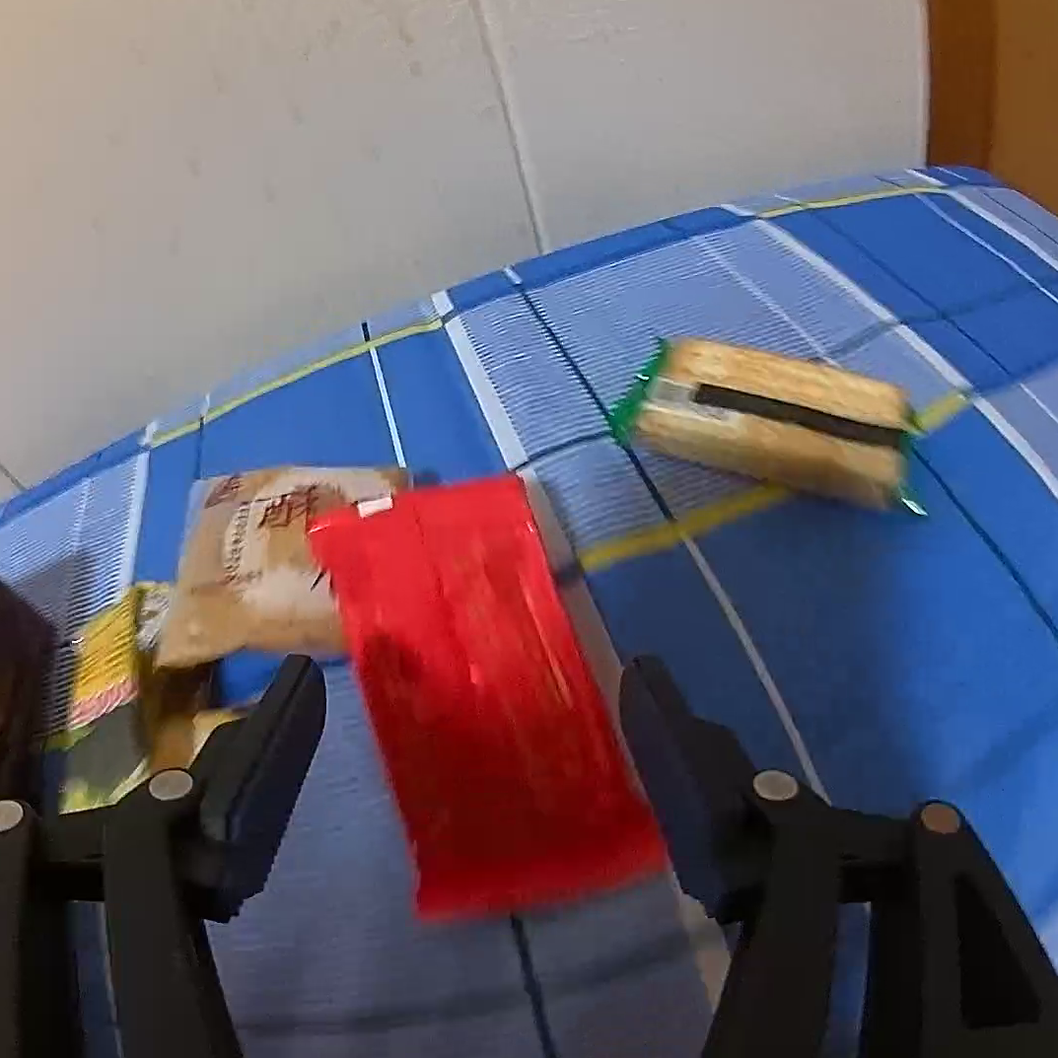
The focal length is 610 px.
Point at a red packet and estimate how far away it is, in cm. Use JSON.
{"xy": [520, 805], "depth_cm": 12.8}
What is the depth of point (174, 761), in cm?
14.7
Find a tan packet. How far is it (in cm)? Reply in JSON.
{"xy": [250, 587], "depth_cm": 17.0}
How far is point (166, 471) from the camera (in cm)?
27.1
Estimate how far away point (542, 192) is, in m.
0.319
